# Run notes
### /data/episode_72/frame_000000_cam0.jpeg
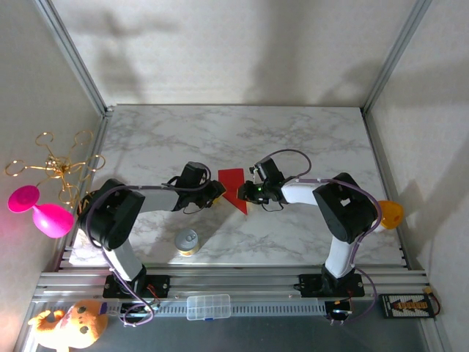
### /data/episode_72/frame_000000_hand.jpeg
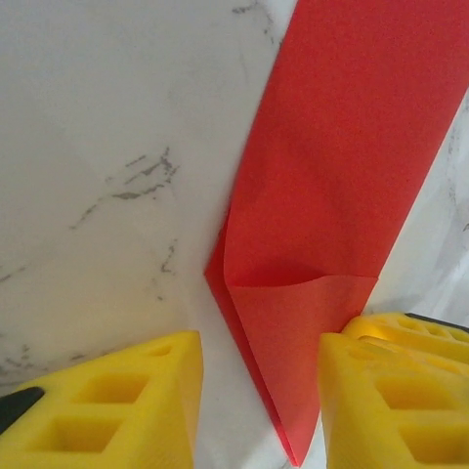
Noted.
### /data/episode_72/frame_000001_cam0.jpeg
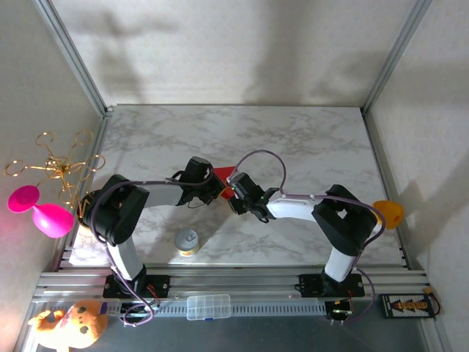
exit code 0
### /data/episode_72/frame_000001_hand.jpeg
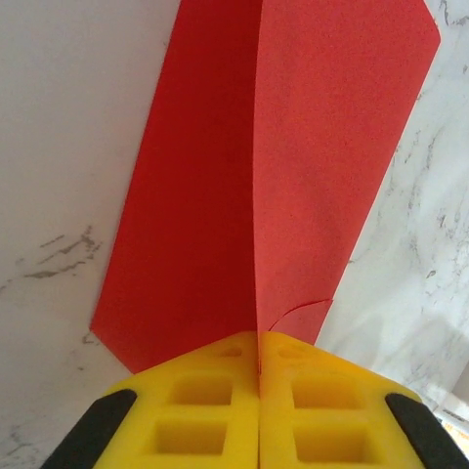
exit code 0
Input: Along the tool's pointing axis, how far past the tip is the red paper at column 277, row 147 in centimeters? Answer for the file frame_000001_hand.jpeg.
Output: 2.3 cm.
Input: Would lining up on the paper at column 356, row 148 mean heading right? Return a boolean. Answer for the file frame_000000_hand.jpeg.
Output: True
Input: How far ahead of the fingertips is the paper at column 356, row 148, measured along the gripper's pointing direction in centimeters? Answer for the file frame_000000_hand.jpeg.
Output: 4.5 cm.
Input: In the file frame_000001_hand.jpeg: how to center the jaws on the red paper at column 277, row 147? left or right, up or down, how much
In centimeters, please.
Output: Right 0.4 cm, then up 4.5 cm.
